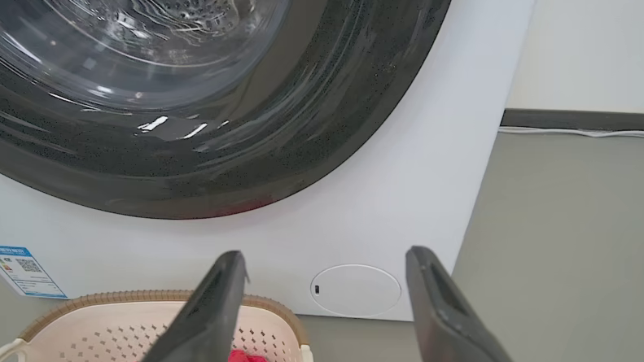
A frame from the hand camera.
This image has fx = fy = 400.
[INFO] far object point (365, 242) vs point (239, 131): Point (365, 242).
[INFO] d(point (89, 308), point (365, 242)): 314 millimeters.
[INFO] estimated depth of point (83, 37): 351 millimeters.
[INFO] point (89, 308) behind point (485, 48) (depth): 155 millimeters.
